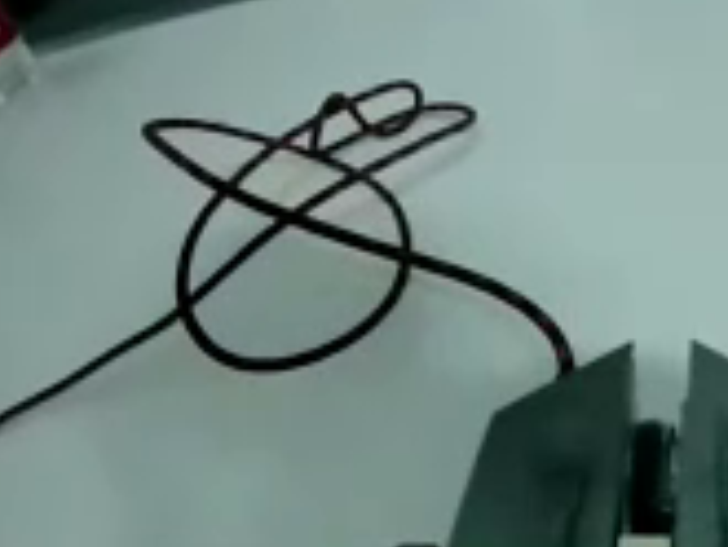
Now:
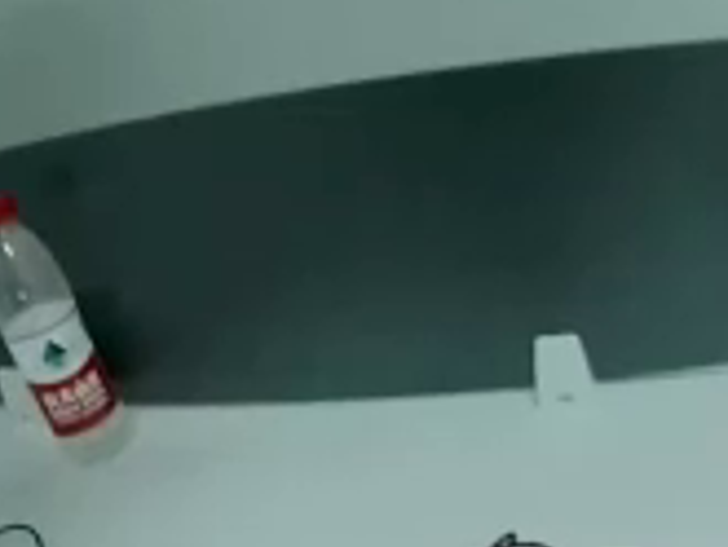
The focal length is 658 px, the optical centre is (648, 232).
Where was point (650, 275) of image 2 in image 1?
out of view
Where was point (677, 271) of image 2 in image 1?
out of view
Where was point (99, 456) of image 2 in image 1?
out of view
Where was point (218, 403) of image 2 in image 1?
[140, 25]
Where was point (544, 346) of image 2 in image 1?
out of view
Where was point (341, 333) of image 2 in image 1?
out of view
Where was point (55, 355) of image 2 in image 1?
out of view
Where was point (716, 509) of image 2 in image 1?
out of view
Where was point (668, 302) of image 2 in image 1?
out of view
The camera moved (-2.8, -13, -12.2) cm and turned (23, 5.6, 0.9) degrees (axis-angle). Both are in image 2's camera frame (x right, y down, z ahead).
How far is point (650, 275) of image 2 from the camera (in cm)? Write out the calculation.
Same point in image 1: out of view, so can't triangulate
Depth by eye ≈ 45.1 cm
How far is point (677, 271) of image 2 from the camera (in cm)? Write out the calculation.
Same point in image 1: out of view, so can't triangulate
Depth by eye ≈ 45.0 cm
